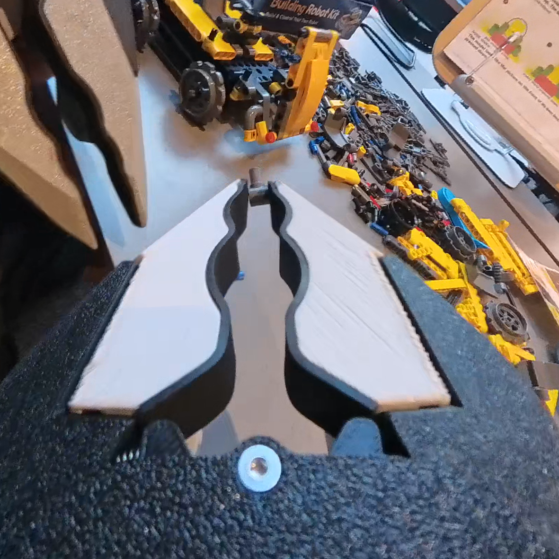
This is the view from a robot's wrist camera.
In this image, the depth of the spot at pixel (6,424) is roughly 0.062 meters.
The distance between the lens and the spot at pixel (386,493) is 0.055 meters.
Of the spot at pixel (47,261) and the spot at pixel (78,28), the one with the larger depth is the spot at pixel (47,261).
